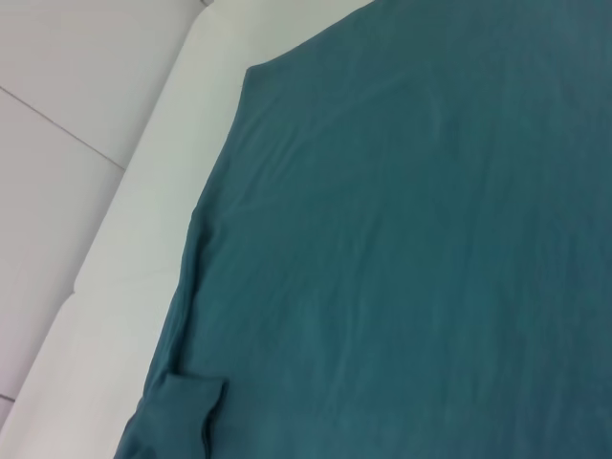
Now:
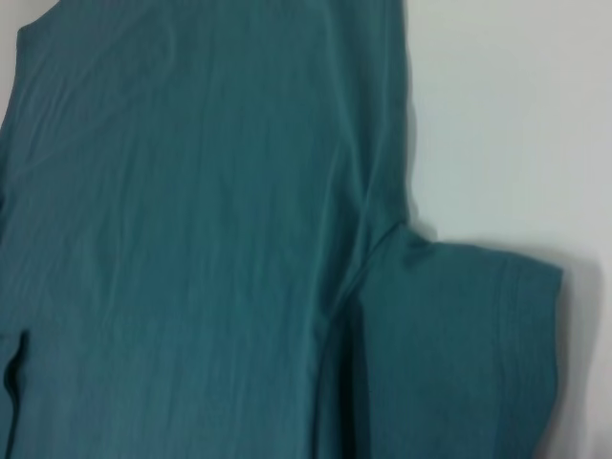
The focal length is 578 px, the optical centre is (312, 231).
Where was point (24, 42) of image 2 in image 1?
[250, 81]
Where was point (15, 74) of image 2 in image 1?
[236, 110]
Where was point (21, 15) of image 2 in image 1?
[247, 53]
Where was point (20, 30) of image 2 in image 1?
[249, 68]
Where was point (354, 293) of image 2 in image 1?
out of view
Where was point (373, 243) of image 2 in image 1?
out of view
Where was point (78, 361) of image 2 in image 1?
[290, 437]
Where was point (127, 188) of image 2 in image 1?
[365, 262]
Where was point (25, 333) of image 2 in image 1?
[226, 382]
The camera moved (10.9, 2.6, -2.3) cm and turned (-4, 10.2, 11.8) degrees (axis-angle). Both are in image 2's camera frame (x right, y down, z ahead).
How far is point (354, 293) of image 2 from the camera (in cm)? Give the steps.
In image 1: out of view, so can't triangulate
Depth: about 27.6 cm
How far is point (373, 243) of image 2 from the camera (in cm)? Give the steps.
In image 1: out of view, so can't triangulate
Depth: about 27.6 cm
